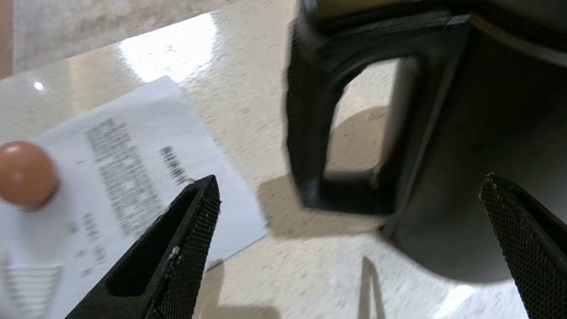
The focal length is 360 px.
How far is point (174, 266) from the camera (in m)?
0.086
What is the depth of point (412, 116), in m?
0.148
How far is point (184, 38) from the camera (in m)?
0.400
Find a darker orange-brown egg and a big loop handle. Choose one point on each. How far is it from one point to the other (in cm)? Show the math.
Darker orange-brown egg: at (22, 174), depth: about 27.0 cm
Big loop handle: at (320, 125), depth: about 14.0 cm
Gap in the image plane: about 22.8 cm
Depth gap = 27.0 - 14.0 = 13.0 cm
Distance = sqrt(gap in the image plane^2 + depth gap^2) = sqrt(22.8^2 + 13.0^2) = 26.2 cm
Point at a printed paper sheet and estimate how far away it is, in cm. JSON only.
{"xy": [130, 169], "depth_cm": 31.4}
